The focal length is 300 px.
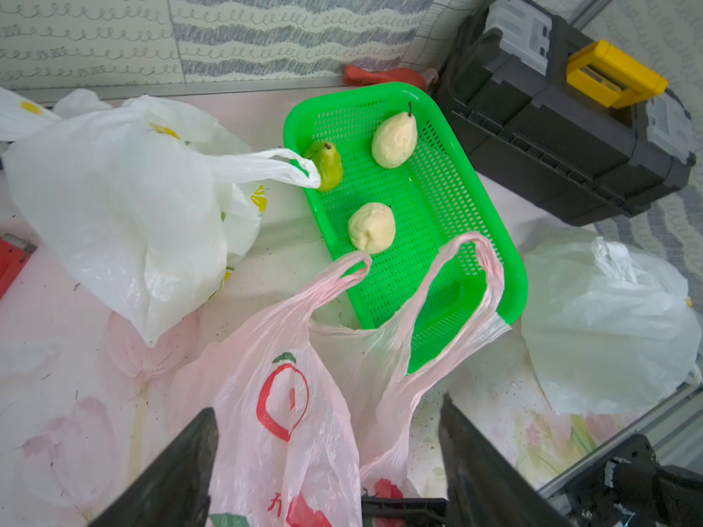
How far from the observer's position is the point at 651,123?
501 mm

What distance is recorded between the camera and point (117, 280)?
27.6 centimetres

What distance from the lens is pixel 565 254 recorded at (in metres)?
0.51

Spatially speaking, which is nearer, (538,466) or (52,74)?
(52,74)

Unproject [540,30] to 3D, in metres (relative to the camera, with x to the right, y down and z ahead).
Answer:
(0.289, -0.338, 0.473)

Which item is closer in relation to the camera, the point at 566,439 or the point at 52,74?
the point at 52,74

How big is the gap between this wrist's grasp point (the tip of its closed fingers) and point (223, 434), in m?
0.14

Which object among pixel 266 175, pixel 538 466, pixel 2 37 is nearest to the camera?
pixel 266 175

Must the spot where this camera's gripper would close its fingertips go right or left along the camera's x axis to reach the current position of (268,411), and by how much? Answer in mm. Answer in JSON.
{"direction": "left", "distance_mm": 52}

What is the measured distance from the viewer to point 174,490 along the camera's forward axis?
0.07 m

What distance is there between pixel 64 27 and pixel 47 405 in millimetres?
427

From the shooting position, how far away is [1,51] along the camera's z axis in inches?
13.16

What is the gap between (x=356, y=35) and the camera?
505mm

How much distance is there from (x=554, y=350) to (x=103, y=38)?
0.78 metres

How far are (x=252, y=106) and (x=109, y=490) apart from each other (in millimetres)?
520

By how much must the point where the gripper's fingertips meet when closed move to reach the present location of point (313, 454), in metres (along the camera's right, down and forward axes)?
(-0.020, 0.074, 0.108)

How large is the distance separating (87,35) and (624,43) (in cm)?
93.6

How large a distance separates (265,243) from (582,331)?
0.48 meters

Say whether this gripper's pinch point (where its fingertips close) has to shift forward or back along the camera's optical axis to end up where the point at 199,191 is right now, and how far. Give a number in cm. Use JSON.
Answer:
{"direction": "forward", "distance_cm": 14.9}

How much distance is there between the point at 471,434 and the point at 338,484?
0.518 ft

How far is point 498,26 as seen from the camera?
441mm

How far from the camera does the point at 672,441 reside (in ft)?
1.93

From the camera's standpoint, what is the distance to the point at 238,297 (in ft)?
1.31

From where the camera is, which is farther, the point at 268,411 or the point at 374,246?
the point at 374,246

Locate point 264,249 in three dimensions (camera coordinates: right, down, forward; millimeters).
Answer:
(-130, -19, 427)

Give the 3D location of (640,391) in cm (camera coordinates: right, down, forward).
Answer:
(38.3, 15.9, 43.0)

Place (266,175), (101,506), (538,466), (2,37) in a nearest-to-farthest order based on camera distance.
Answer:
(266,175)
(101,506)
(2,37)
(538,466)
